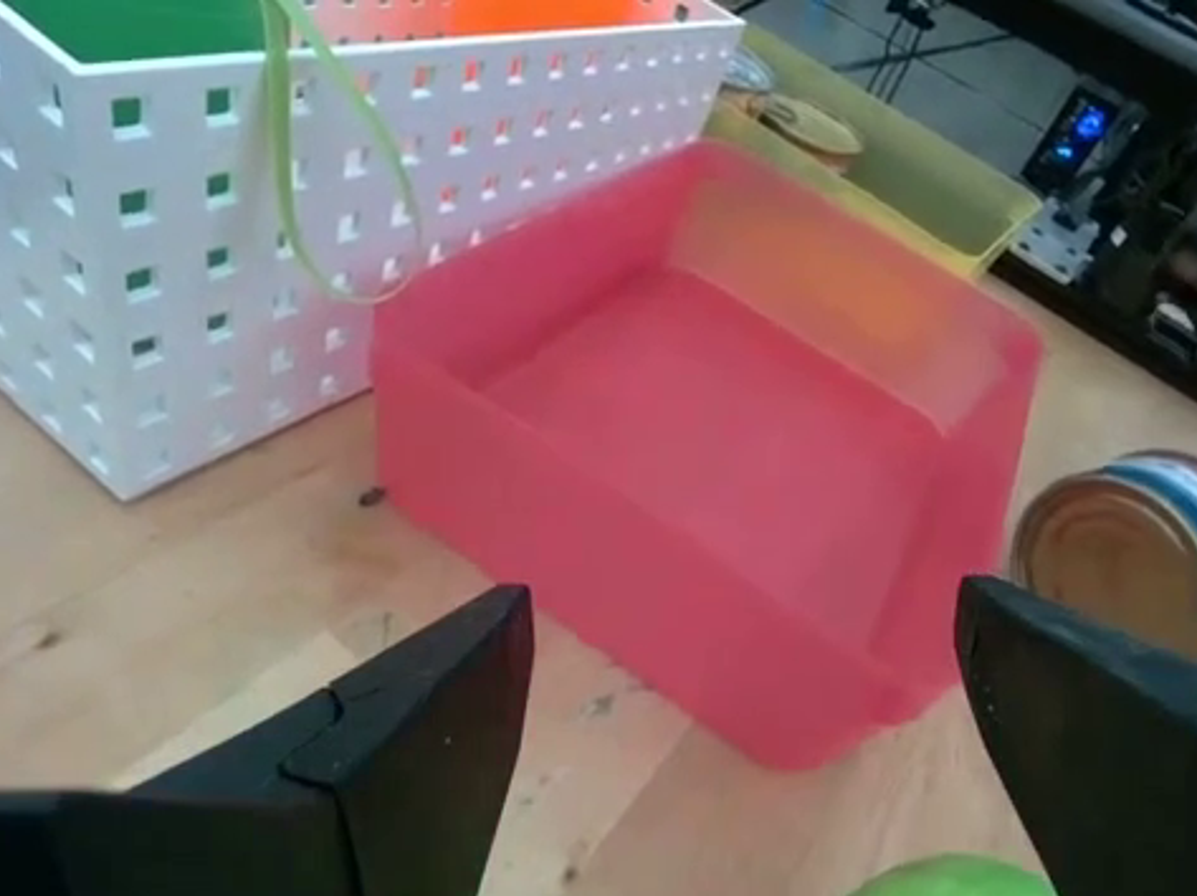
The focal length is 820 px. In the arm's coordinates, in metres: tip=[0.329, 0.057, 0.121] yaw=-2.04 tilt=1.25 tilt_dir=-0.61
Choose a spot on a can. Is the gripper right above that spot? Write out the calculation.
Can: pixel (1160, 553)
Where the gripper would land: below the image
Offset right in the image ≈ 0.189 m
Offset up in the image ≈ 0.121 m
Image right, in the arm's axes = (cos(yaw), sin(yaw)) = (cos(-2.04), sin(-2.04)) = (-0.452, -0.892)
Image up, in the arm's axes = (-sin(yaw), cos(yaw)) = (0.892, -0.452)
Move = offset right * image right + offset up * image up = 0.189 * (-0.452, -0.892) + 0.121 * (0.892, -0.452) = (0.023, -0.223) m
New position = tip + move = (0.329, 0.057) + (0.023, -0.223) = (0.352, -0.166) m
Length of the move = sqrt(0.023^2 + (-0.223)^2) = 0.224 m
Lined up (within 0.02 m)? 0.224 >= 0.02, so no
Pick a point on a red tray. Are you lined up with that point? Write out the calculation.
Red tray: pixel (709, 482)
Where the gripper would land: below the image
Offset right in the image ≈ 0.054 m
Offset up in the image ≈ 0.172 m
Image right, in the arm's axes = (cos(yaw), sin(yaw)) = (cos(-2.04), sin(-2.04)) = (-0.452, -0.892)
Image up, in the arm's axes = (-sin(yaw), cos(yaw)) = (0.892, -0.452)
Move = offset right * image right + offset up * image up = 0.054 * (-0.452, -0.892) + 0.172 * (0.892, -0.452) = (0.129, -0.126) m
New position = tip + move = (0.329, 0.057) + (0.129, -0.126) = (0.458, -0.069) m
Length of the move = sqrt(0.129^2 + (-0.126)^2) = 0.180 m
Lined up (within 0.02 m)? 0.180 >= 0.02, so no
